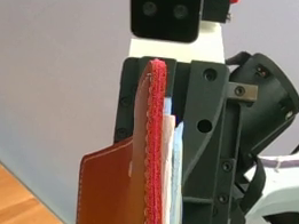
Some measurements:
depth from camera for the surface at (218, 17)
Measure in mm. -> Its depth is about 301 mm.
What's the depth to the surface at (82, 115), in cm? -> It's 97.8 cm away.
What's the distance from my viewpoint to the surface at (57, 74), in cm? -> Estimated at 98.7 cm.
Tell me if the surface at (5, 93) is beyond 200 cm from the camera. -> no
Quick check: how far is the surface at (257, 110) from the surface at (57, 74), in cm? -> Around 69.0 cm, point to point.
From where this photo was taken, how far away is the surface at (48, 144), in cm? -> The surface at (48, 144) sits about 101.0 cm away.
